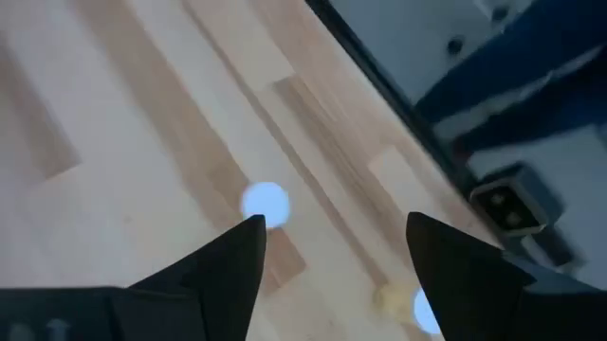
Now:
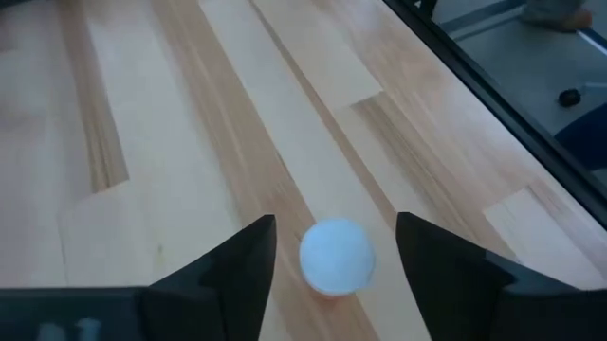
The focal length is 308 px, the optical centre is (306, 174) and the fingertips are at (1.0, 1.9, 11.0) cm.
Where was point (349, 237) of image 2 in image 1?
[278, 196]
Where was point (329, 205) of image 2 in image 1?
[260, 169]
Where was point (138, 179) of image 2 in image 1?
[91, 161]
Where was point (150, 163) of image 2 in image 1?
[98, 146]
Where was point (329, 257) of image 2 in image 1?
[262, 207]
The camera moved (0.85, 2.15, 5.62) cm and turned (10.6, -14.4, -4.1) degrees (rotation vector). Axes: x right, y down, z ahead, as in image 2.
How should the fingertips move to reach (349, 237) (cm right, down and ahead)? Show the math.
Same point in image 1: (278, 196)
Lens distortion: small
With the camera's turn undone = (278, 196) rotated by (-10.6, 14.4, 4.1) degrees = (353, 256)
Shift in y = 256 - 237 = 19 px
Pixels from centre = 256 - 174 = 82 px
Depth = (focal length · move down - pixels from centre · move ahead) / shift = (308 · 2.15 - 82 · 5.62) / 19 = (662.2 - 460.84) / 19 = 201.36 / 19 = 10.6 cm
Right of the camera = (x - centre x) · depth / focal length = (349 - 306) · 10.6 / 308 = 1.5 cm
Down from the camera = (y - centre y) · depth / focal length = (237 - 174) · 10.6 / 308 = 2.2 cm
From the fingertips = (right, down, depth) - fingertips = (1.5, 2.2, 10.6) - (1.0, 1.9, 11.0) = (0.5, 0.3, -0.4) cm
Would closing now pinch that exact spot? yes
